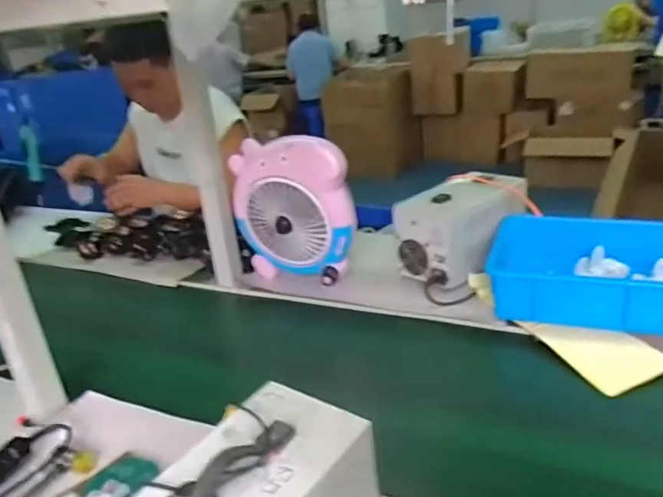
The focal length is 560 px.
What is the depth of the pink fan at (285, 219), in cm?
104.7
